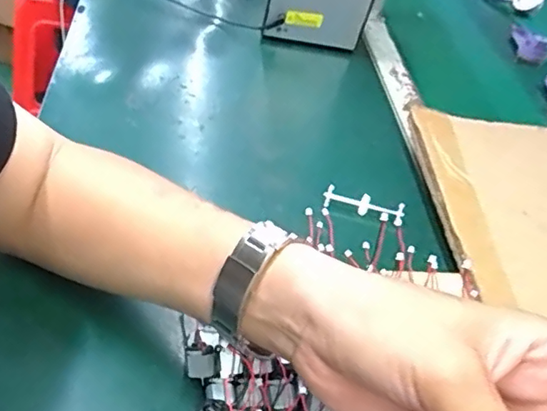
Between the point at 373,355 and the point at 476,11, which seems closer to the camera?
the point at 373,355

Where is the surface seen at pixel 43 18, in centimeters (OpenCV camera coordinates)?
(-63.4, -51.5, 147.8)

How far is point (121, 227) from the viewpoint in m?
0.323

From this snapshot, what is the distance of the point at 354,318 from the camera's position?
23.1 cm

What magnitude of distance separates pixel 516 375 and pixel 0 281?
33.6 cm

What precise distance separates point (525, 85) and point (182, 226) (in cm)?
74.4

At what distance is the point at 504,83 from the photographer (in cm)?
92.8

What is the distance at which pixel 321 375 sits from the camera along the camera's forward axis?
25.0 centimetres

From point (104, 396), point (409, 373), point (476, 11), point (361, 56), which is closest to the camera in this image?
point (409, 373)

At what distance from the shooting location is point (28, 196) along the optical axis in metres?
0.340

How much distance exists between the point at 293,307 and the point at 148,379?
6.08 inches

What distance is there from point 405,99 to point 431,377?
22.13 inches

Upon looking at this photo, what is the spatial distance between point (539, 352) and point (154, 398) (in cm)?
22.5

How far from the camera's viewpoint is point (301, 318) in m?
0.252

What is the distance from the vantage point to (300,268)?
0.262 m

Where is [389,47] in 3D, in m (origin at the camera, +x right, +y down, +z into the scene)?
(0.146, -0.207, 0.835)

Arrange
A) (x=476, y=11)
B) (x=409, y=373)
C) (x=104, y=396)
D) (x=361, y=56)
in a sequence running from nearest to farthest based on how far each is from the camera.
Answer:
(x=409, y=373)
(x=104, y=396)
(x=361, y=56)
(x=476, y=11)

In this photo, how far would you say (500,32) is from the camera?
101.7 cm

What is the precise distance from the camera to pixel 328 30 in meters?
0.771

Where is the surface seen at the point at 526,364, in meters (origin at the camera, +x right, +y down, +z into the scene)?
(0.097, 0.064, 0.232)

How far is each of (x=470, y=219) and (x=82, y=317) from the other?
1.161 feet

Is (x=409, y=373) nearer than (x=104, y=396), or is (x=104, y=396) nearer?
(x=409, y=373)

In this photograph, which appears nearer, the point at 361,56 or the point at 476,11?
the point at 361,56
